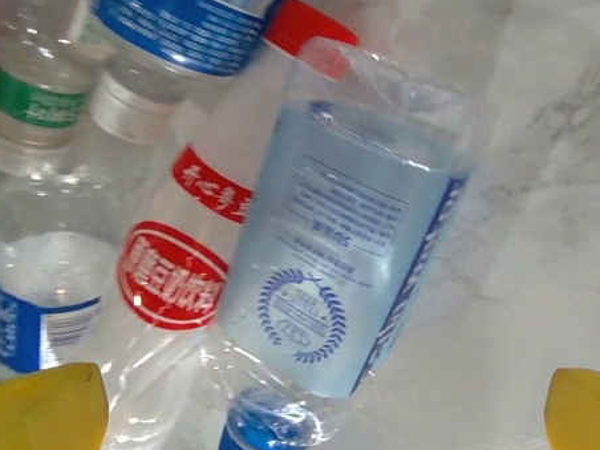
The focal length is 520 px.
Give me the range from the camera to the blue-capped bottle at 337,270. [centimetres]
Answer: 14.6 cm
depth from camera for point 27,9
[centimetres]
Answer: 21.2 cm
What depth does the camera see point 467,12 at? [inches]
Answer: 6.6 in
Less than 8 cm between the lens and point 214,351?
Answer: No
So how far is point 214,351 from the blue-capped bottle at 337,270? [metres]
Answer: 0.063 m
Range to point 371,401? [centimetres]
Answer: 21.4 cm
